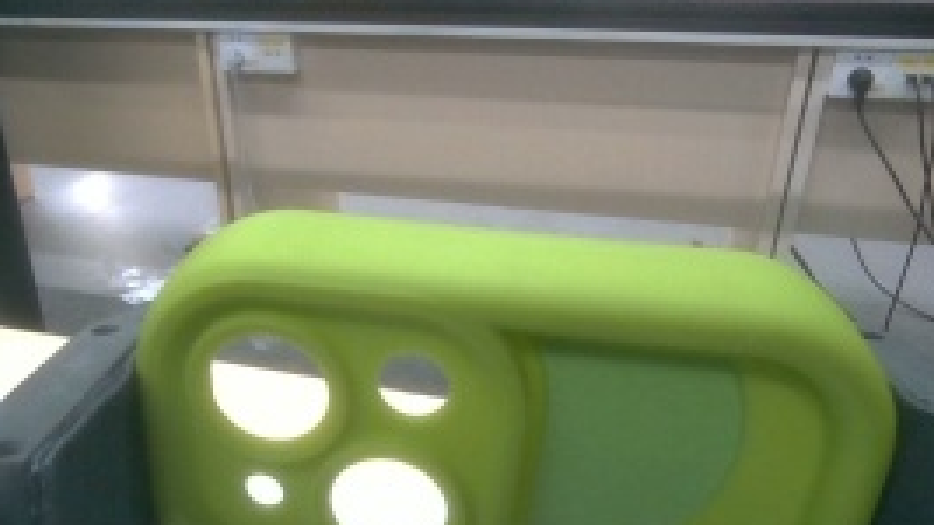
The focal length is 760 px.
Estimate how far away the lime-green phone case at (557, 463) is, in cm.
8.1
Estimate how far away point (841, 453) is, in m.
0.075
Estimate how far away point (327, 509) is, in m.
0.085
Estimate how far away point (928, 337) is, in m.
1.609
